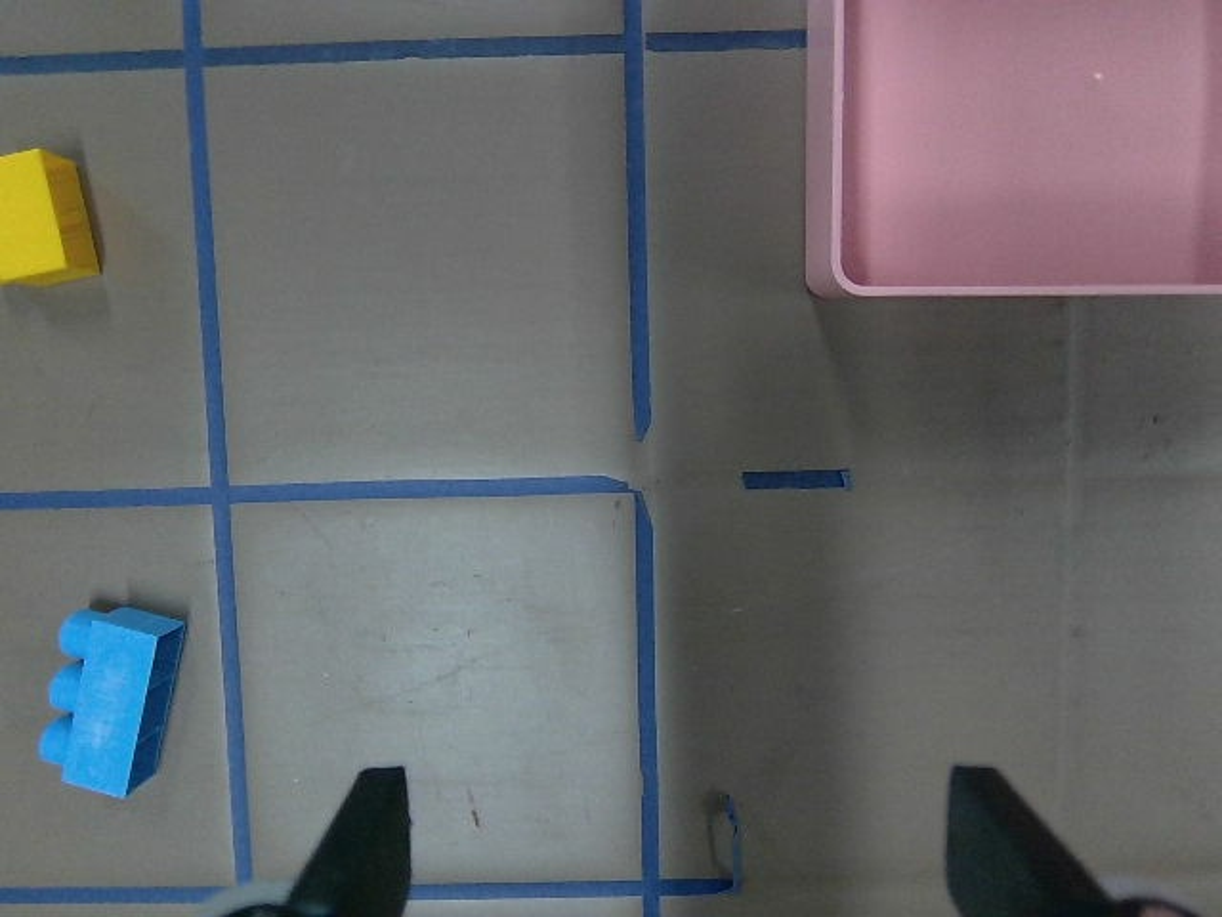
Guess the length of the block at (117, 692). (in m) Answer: 0.100 m.
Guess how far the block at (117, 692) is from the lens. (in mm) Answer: 482 mm.
